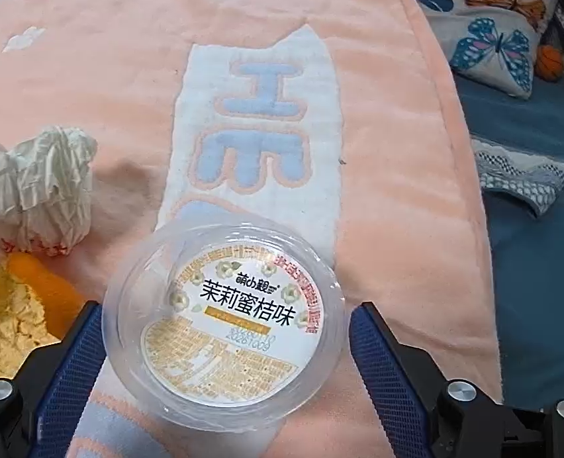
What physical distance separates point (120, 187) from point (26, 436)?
0.14 meters

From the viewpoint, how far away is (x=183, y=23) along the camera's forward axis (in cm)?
27.8

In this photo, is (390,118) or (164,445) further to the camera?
(390,118)

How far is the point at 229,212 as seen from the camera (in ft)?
0.57

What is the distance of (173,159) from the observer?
19.2 cm

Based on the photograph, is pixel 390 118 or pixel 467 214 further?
pixel 390 118

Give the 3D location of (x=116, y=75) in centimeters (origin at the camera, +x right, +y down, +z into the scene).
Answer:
(-10.6, -10.0, 23.7)

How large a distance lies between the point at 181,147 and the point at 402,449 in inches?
6.60

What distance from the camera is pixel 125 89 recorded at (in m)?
0.23

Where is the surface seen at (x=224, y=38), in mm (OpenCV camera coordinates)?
(-38, -134, 263)

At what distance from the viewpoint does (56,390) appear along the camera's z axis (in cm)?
7.4

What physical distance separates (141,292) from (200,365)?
0.03m

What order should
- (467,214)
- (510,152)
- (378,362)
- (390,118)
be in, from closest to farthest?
(378,362) → (467,214) → (390,118) → (510,152)

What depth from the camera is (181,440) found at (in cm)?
11.8

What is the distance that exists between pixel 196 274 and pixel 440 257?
99 mm

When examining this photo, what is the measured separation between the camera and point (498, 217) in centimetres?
54.5

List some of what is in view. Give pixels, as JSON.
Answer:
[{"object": "clear tub", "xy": [223, 325]}]

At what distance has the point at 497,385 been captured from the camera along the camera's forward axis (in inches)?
5.07
